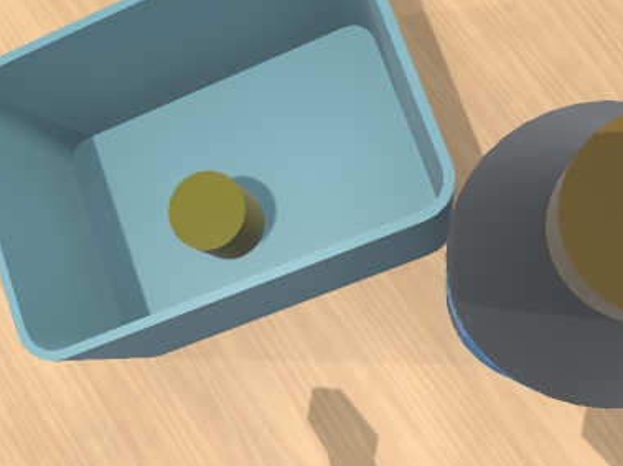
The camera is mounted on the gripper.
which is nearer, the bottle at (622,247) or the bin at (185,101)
The bottle

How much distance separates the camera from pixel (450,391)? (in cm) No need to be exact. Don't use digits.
Twenty-five centimetres

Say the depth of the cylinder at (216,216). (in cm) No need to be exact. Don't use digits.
Twenty-four centimetres

